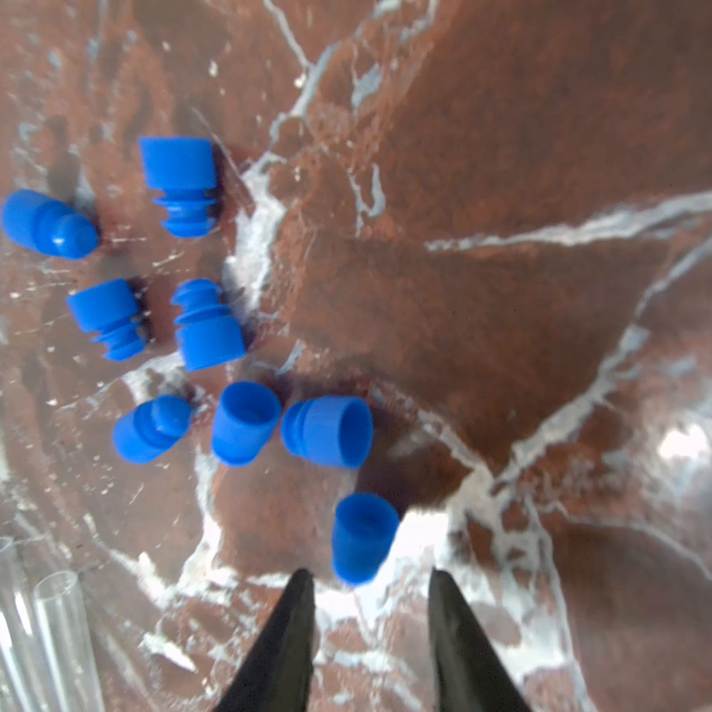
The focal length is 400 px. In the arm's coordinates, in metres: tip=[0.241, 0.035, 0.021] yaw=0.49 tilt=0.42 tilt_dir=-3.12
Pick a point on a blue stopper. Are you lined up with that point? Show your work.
Blue stopper: pixel (177, 159)
Where the gripper would land: (375, 577)
Gap right in the image ≈ -0.047 m
Gap up in the image ≈ 0.090 m
Image right, in the arm's axes = (cos(yaw), sin(yaw)) = (cos(0.49), sin(0.49)) = (0.882, 0.471)
Image up, in the arm's axes = (-sin(yaw), cos(yaw)) = (-0.471, 0.882)
Move = gap right × image right + gap up × image up = -0.047 × (0.882, 0.471) + 0.090 × (-0.471, 0.882) = (-0.084, 0.057) m
New position = tip + move = (0.241, 0.035) + (-0.084, 0.057) = (0.157, 0.092) m
Length of the move = √((-0.084)² + 0.057²) = 0.102 m
Lined up (within 0.02 m)? 0.102 ≥ 0.02, so no
